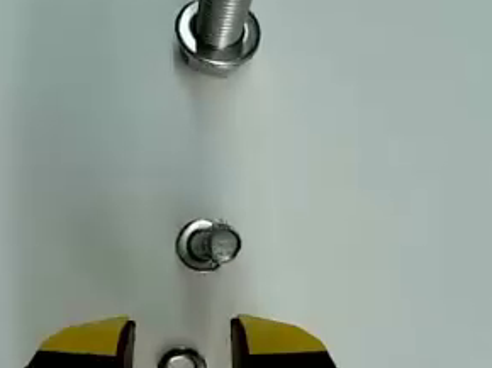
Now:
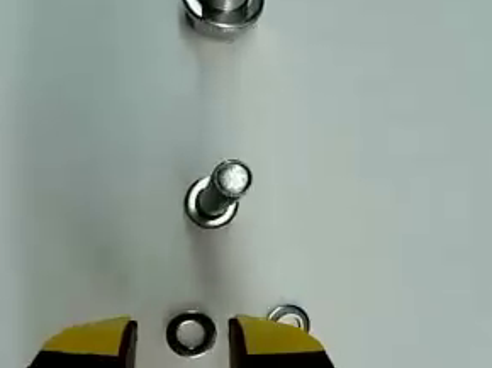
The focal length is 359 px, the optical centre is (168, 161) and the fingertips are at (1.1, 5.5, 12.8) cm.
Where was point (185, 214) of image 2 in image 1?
[176, 255]
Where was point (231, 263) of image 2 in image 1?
[224, 293]
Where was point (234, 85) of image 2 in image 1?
[230, 120]
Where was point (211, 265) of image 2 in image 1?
[201, 302]
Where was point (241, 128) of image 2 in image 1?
[237, 162]
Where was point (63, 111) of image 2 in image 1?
[56, 139]
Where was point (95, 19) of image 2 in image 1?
[89, 48]
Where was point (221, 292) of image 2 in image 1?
[211, 328]
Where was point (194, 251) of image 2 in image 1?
[185, 289]
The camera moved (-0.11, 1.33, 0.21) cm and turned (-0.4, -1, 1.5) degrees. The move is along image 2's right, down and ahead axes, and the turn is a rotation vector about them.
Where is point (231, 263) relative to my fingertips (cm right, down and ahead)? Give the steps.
Match in image 1: (224, 293)
Lens distortion: too large to triangulate
Depth ≈ 13.7 cm
Right of the camera ≈ 2.5 cm
Down from the camera ≈ 4.1 cm
From the fingertips = (right, down, depth) − fingertips = (2.5, 4.1, 13.7) − (1.1, 5.5, 12.8) = (1.4, -1.4, 0.9) cm
Would the fingertips close on that exact spot? maybe
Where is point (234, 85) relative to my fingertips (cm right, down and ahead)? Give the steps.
Match in image 1: (230, 120)
Lens distortion: small
Corrected for the turn = (230, 120) rotated by (0.4, 1, -1.5) degrees = (235, 116)
Disparity in y = 116 − 85 = 31 px
Pixels from centre = 116 − 161 = -45 px
Depth = (focal length × move down − pixels from centre × move ahead) / disparity = (359 × 1.33 − (-45) × 0.21) / 31 = (477.47 − (-9.45)) / 31 = 486.92 / 31 = 15.7 cm
Right of the camera = (x − centre x) × depth / focal length = (234 − 168) × 15.7 / 359 = 2.9 cm
Down from the camera = (y − centre y) × depth / focal length = (85 − 161) × 15.7 / 359 = -3.3 cm
From the fingertips = (right, down, depth) − fingertips = (2.9, -3.3, 15.7) − (1.1, 5.5, 12.8) = (1.8, -8.8, 2.9) cm
Would the fingertips close on that exact spot? no
